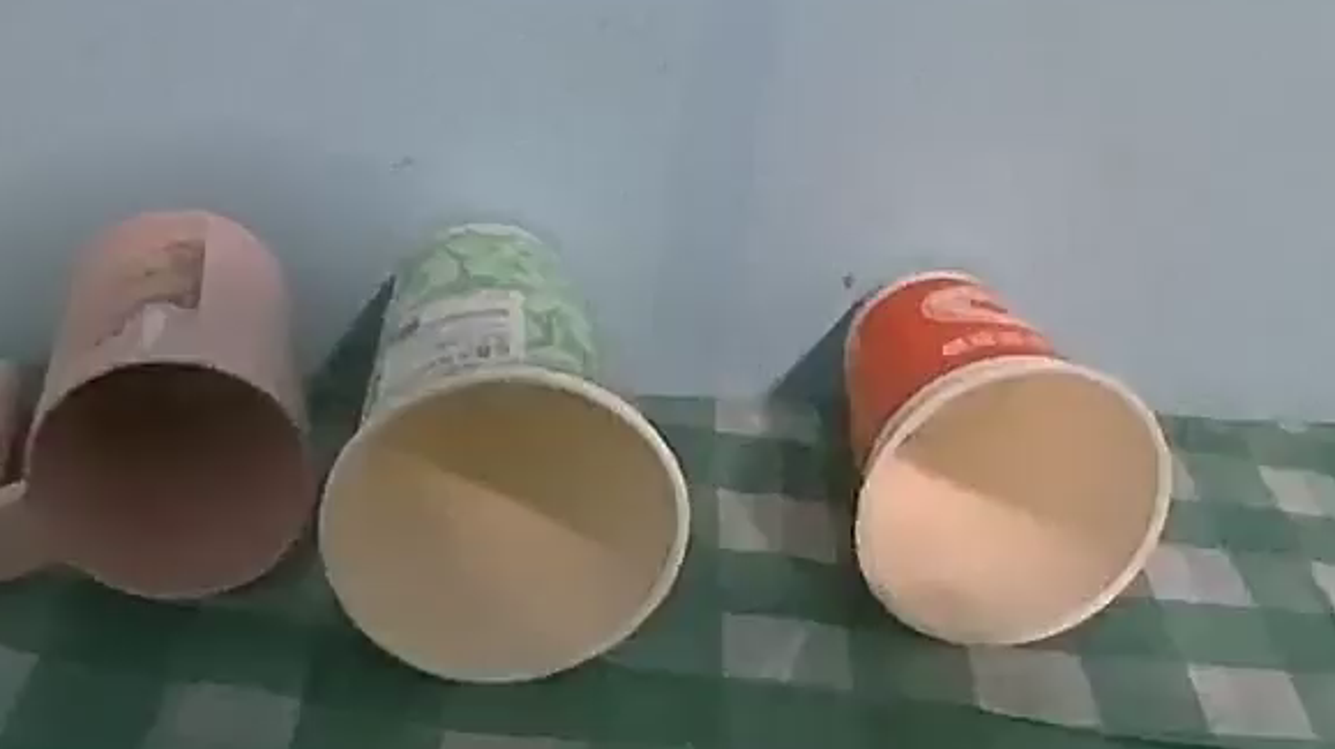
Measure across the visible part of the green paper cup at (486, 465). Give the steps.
Physical size ≈ 8.1 cm
Edges: (324, 565), (609, 391)
Size in pixels = √((609 − 324)² + (565 − 391)²) = 334 px
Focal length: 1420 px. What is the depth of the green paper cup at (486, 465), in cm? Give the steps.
Distance from the camera = focal length × physical size / size in pixels = 1420 × 8.1 / 334 = 34.4 cm
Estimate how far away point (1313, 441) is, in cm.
50.3
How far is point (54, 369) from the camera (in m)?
0.342
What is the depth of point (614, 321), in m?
0.460
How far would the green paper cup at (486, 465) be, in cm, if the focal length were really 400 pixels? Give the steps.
Distance from the camera = focal length × physical size / size in pixels = 400 × 8.1 / 334 = 9.7 cm
